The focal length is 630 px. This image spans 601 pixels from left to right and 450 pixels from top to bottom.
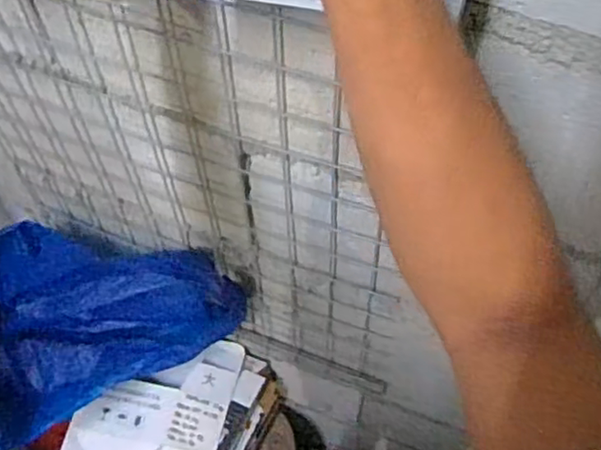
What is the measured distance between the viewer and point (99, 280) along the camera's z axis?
3.162 feet

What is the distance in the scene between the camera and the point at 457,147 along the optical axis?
0.293 metres

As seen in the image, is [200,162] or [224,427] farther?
[224,427]

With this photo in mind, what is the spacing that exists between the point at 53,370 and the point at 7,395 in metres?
0.065

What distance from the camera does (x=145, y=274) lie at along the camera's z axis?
971 millimetres

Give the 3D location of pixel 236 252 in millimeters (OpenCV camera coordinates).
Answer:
(-87, 38, 876)

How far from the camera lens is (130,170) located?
0.813 meters

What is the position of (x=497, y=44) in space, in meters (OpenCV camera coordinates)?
(0.146, -0.133, 0.454)

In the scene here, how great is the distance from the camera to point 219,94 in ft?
2.058

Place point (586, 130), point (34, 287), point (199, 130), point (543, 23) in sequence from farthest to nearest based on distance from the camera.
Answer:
point (34, 287) > point (199, 130) > point (586, 130) > point (543, 23)

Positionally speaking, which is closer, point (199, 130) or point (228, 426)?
point (199, 130)

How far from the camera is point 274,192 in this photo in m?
0.738

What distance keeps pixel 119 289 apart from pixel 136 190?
19.7 centimetres

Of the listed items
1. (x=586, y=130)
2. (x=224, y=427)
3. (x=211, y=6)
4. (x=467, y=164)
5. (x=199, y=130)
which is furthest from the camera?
(x=224, y=427)

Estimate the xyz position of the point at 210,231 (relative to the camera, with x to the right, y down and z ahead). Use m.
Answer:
(-0.119, 0.008, 0.851)

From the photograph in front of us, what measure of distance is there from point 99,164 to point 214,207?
0.546 ft

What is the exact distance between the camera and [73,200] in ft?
3.103

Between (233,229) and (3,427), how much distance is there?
43.1 centimetres

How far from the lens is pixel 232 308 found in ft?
3.085

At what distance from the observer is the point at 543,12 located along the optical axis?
423mm

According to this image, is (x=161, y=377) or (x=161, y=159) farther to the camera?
(x=161, y=377)

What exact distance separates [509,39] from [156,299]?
684 mm

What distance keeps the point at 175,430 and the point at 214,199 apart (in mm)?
483
